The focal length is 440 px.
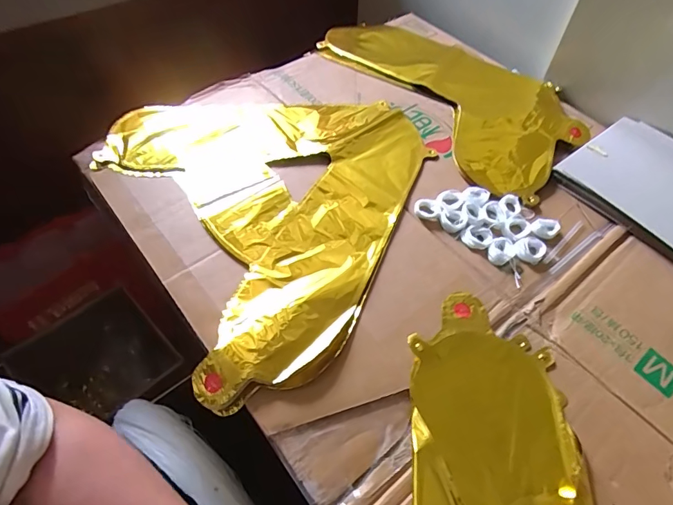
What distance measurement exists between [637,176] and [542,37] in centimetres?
79.9

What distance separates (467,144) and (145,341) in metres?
0.781

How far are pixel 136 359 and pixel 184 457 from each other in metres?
0.551

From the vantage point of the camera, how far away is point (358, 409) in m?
0.363

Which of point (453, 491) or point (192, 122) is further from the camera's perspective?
point (192, 122)

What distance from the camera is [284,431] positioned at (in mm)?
351

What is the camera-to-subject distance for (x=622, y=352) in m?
0.401

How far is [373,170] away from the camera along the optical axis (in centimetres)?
51.5

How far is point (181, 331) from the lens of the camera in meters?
1.059

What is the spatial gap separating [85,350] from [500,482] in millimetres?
878

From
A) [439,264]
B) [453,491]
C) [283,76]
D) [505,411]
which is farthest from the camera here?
[283,76]

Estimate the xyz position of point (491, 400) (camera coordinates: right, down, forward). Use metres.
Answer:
(0.129, 0.123, 0.368)

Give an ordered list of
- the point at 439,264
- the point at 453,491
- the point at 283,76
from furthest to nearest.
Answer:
the point at 283,76 → the point at 439,264 → the point at 453,491

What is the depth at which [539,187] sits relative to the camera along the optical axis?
520 millimetres

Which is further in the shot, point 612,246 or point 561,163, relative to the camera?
point 561,163

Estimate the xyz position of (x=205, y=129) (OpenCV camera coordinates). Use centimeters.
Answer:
(-16.6, -15.6, 55.9)

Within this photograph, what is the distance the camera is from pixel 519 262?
1.486ft

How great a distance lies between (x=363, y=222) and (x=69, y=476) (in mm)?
329

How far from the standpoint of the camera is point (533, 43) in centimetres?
116.8

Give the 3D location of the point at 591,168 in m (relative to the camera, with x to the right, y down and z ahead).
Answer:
(0.307, -0.101, 0.531)

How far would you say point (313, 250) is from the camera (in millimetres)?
448

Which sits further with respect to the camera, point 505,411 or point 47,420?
point 505,411

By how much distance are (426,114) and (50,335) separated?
0.849 m
